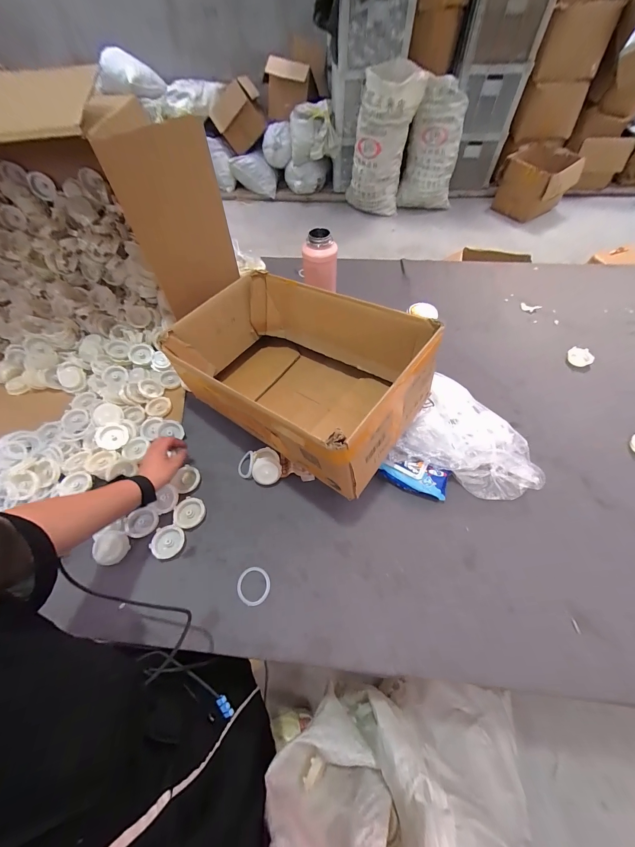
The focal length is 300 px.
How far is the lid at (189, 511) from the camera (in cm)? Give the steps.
Opposite edges: (188, 496), (188, 530)
Physical span ≈ 6.7 cm
Apparent span = 530 - 496 = 34 px
Distance from the camera = focal length · physical span / apparent span = 300 · 6.7 / 34 = 59.1 cm
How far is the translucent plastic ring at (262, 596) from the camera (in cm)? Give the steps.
Opposite edges: (253, 566), (253, 607)
Physical span ≈ 7.2 cm
Apparent span = 607 - 566 = 41 px
Distance from the camera = focal length · physical span / apparent span = 300 · 7.2 / 41 = 52.7 cm
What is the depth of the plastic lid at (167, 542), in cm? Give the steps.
Opposite edges: (149, 544), (184, 543)
Physical span ≈ 6.7 cm
Apparent span = √((184 - 149)² + (544 - 543)²) = 35 px
Distance from the camera = focal length · physical span / apparent span = 300 · 6.7 / 35 = 57.4 cm
